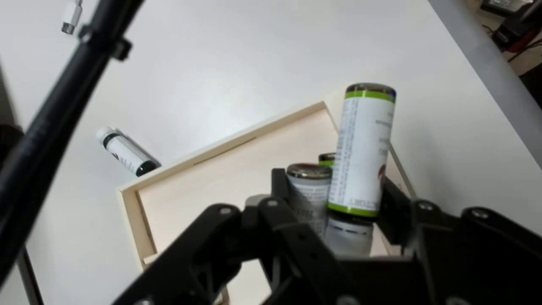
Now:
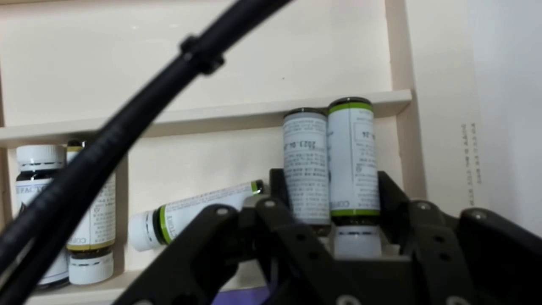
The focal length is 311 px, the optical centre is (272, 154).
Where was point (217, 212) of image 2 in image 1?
on the gripper
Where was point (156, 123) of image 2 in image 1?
hidden
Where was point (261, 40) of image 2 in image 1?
[264, 158]
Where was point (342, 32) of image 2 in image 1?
[307, 138]
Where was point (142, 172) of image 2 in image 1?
hidden
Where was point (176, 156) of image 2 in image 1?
hidden
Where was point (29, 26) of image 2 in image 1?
[152, 193]
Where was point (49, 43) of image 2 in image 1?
[163, 199]
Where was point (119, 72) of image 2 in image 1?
[199, 202]
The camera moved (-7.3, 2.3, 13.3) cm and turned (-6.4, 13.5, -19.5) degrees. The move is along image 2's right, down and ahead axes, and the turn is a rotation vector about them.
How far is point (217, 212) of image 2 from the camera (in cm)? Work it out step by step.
Same point in image 1: it moves with the camera, so can't triangulate
Depth ≈ 11.6 cm
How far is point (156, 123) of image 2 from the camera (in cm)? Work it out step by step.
Same point in image 1: hidden, so can't triangulate
Depth ≈ 17.3 cm
